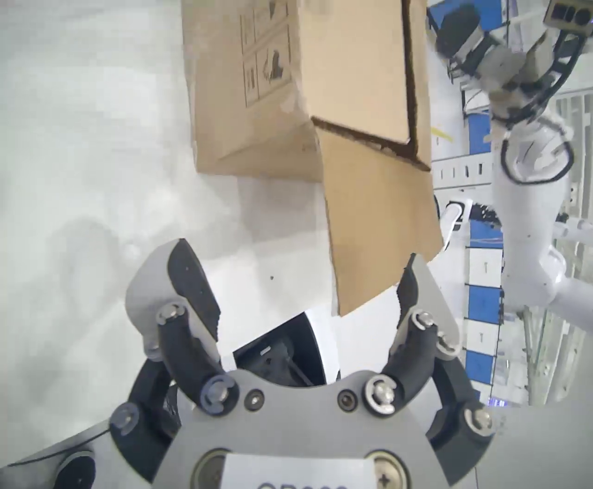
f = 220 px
[request] Estimate the camera's range to the spot at pixel (217,214). Give it in m. Reply in plain English.
[reply] The estimated depth of the spot at pixel (217,214) from the camera is 0.259 meters.
[request] Tell me the distance from the viewpoint to the spot at pixel (339,48). Give it in m. Reply in plain English.
[reply] The range from the camera to the spot at pixel (339,48) is 0.147 meters.
[request] The spot at pixel (458,174) — depth? Give it in m. Reply in plain English.
[reply] The spot at pixel (458,174) has a depth from the camera of 2.568 meters.
[request] I wonder if the spot at pixel (173,150) is further away from the camera than the spot at pixel (221,194).
[reply] no
[request] Which lies at the greater depth: the spot at pixel (312,134) or the spot at pixel (266,206)? Reply in plain English.
[reply] Seen from the camera, of the spot at pixel (312,134) and the spot at pixel (266,206) the further one is the spot at pixel (266,206).
